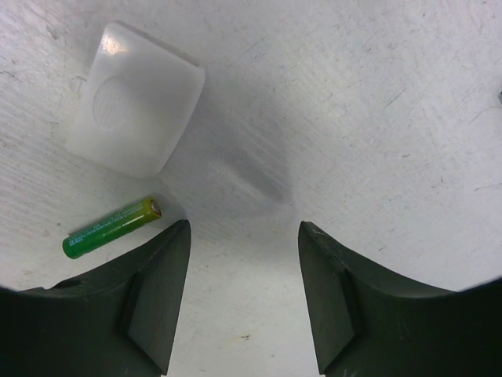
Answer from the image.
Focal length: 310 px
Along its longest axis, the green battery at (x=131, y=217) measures 1.8 inches.
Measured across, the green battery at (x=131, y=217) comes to 0.4 inches.
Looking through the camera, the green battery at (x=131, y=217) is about 5.2 inches away.
